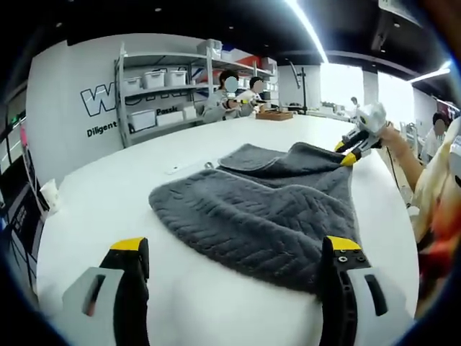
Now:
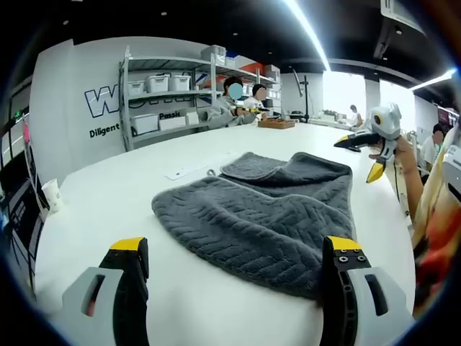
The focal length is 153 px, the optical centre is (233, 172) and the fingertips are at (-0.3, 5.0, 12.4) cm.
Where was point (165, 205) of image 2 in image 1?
[162, 199]
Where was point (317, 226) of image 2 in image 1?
[318, 217]
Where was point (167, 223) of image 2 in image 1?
[164, 217]
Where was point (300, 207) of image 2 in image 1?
[301, 197]
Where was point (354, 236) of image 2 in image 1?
[356, 227]
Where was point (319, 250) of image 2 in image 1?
[321, 243]
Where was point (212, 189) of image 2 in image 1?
[210, 182]
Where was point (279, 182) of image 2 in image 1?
[278, 172]
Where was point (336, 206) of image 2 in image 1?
[337, 196]
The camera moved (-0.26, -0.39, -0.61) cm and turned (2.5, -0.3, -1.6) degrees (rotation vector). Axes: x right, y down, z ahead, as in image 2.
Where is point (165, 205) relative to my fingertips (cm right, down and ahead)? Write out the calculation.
Match in image 1: (162, 199)
Lens distortion: small
Without the rotation = (162, 199) rotated by (-2.5, 0.3, 1.6) degrees = (162, 204)
Disparity in x = 162 - 165 = -3 px, too small to triangulate
Estimated depth ≈ 23.5 cm
Right of the camera ≈ -11.4 cm
Down from the camera ≈ 5.5 cm
From the fingertips = (right, down, depth) - fingertips = (-11.4, 5.5, 23.5) - (-0.3, 5.0, 12.4) = (-11.1, 0.5, 11.1) cm
Is that point where the fingertips would close? no
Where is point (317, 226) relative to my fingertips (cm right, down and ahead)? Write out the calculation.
Match in image 1: (318, 217)
Lens distortion: too large to triangulate
Estimated depth ≈ 17.9 cm
Right of the camera ≈ 11.6 cm
Down from the camera ≈ 7.5 cm
From the fingertips = (right, down, depth) - fingertips = (11.6, 7.5, 17.9) - (-0.3, 5.0, 12.4) = (11.9, 2.5, 5.5) cm
Is that point where the fingertips would close? no
